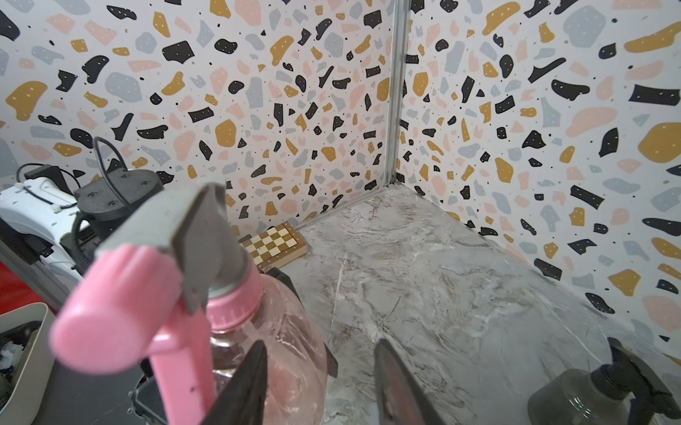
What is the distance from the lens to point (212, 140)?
25.09 inches

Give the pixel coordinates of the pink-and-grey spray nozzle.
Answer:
[177, 246]

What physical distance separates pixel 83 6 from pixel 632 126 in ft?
3.152

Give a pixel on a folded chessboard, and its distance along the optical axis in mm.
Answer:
(275, 246), 722 mm

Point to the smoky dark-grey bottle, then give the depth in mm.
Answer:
(585, 401), 374 mm

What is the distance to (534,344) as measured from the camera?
54.5 cm

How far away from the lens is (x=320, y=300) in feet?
2.054

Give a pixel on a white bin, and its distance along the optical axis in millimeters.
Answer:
(11,337), 515 millimeters

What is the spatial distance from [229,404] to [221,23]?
680mm

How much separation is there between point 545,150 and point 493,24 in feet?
0.898

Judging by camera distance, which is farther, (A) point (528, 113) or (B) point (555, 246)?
(B) point (555, 246)

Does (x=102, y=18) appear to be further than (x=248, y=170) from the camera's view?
No

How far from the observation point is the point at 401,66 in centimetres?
80.3

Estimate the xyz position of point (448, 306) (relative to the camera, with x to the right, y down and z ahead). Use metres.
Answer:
(0.235, 0.193, 0.610)

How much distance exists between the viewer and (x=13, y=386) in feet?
1.512

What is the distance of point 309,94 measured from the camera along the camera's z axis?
2.366ft

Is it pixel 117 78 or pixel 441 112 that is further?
pixel 441 112

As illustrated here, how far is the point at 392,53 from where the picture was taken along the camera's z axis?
78.8cm

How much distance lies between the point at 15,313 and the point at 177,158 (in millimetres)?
457

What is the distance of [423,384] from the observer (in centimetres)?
49.5

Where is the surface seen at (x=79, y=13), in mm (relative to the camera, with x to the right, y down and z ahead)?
(-461, -328, 418)
